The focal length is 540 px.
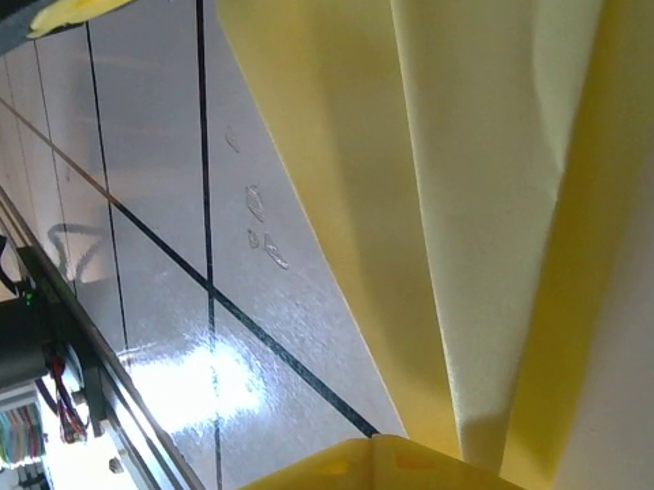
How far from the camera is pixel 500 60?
0.068 m

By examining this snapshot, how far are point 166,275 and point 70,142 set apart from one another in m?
0.121

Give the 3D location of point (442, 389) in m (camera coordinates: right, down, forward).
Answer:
(0.019, 0.024, 0.087)

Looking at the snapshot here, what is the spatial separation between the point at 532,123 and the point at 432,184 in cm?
1.6

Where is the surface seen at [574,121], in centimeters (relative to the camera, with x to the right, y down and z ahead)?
(3.0, -1.5, 6.4)

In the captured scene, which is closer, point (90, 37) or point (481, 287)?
point (481, 287)

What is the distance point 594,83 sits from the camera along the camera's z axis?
0.062 meters

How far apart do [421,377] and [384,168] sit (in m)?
0.037

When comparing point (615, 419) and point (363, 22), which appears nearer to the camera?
point (615, 419)

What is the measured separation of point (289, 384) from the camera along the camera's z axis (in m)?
0.140

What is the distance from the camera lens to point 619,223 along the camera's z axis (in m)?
0.063

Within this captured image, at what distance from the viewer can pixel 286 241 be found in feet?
0.414

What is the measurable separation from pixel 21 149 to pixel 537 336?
16.64 inches

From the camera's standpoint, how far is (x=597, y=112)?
0.063 m

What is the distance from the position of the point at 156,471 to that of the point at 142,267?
0.123m

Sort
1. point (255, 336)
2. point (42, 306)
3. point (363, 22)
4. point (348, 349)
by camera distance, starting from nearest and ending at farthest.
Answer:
1. point (363, 22)
2. point (348, 349)
3. point (255, 336)
4. point (42, 306)

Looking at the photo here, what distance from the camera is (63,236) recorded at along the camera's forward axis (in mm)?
344

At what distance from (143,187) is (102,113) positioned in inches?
1.76

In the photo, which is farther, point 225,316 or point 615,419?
point 225,316

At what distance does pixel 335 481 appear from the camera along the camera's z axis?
0.073 m

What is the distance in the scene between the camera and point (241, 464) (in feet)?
0.587

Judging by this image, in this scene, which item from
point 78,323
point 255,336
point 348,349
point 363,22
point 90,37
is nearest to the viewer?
point 363,22

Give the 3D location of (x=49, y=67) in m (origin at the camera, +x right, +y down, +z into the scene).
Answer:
(-0.137, -0.088, 0.277)
